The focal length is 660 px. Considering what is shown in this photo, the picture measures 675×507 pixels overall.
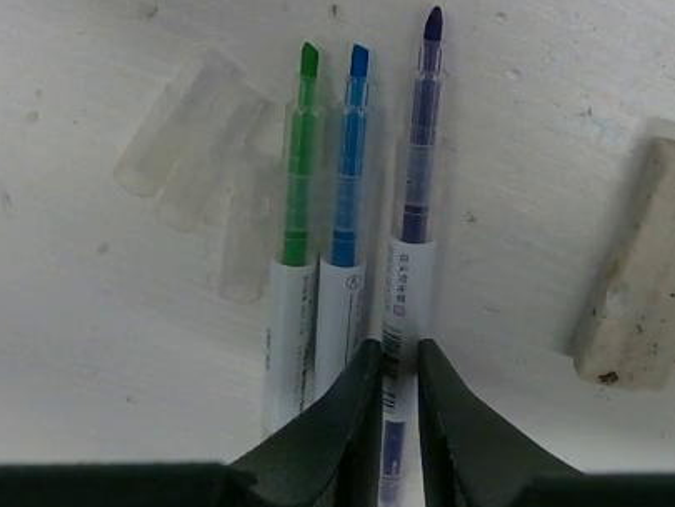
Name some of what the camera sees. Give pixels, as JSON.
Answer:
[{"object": "purple-tipped clear pen", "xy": [417, 185]}]

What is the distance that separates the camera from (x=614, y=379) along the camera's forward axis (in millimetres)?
138

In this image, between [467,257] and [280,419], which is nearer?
[467,257]

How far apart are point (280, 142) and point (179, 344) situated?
60 mm

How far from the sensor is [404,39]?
0.124 meters

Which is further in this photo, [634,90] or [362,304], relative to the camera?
[362,304]

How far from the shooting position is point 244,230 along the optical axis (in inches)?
5.86

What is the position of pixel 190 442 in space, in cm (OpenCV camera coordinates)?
(-3.9, 5.1, 18.1)

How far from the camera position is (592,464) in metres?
0.164

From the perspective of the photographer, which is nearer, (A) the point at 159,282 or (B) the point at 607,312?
(B) the point at 607,312

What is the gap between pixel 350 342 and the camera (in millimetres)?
153

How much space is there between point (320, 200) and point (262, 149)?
0.016 metres

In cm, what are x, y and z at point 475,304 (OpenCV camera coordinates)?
(3.2, 1.2, 14.8)

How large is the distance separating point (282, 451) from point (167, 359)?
9.1 centimetres

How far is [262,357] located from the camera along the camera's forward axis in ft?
0.540

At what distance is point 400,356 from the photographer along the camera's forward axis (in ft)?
0.499

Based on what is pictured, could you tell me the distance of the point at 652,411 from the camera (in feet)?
0.504

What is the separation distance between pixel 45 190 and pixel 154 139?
30 mm
